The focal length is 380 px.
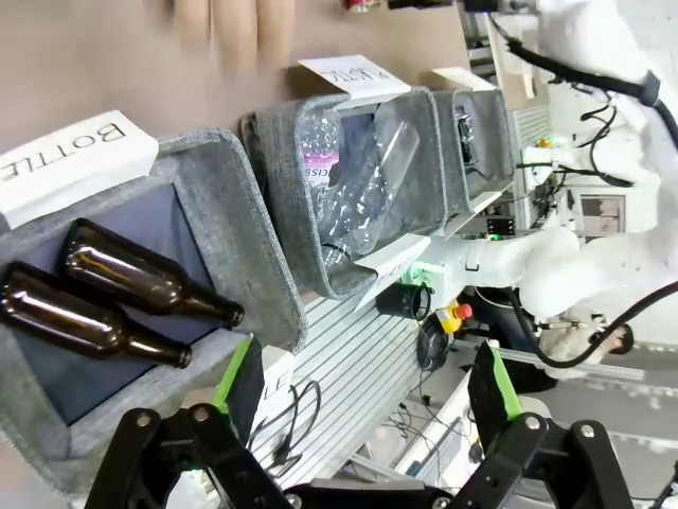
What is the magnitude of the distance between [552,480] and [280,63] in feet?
1.62

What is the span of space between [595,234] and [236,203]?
222.9 centimetres

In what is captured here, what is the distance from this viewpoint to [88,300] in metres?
0.29

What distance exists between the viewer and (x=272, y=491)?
2.87 inches

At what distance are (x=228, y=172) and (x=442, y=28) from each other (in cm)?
65.7

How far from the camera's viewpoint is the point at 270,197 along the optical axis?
42.4 centimetres

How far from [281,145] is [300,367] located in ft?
1.29

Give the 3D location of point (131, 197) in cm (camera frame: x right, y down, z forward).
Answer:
(-19.2, -6.3, 33.4)

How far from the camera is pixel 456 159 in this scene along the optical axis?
0.60m

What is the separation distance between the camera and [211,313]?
14.51 inches

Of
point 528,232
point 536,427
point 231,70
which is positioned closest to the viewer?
point 536,427

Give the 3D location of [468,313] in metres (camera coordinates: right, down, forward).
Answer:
(0.350, 0.127, 0.925)

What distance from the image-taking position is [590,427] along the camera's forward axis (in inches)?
3.45

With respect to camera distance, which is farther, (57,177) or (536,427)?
(57,177)

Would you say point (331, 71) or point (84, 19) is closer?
point (84, 19)

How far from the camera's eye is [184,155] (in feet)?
1.14

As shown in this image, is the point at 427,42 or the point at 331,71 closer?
the point at 331,71

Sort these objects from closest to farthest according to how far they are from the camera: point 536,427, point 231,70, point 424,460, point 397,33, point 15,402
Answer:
point 536,427 → point 15,402 → point 231,70 → point 397,33 → point 424,460

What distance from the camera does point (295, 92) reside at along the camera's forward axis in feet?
1.52

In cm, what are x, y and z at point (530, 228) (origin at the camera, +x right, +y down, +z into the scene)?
(90.2, -15.5, 157.4)

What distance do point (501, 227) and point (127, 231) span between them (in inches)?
64.51

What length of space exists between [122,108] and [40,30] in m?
0.13

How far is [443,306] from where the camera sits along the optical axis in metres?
0.88
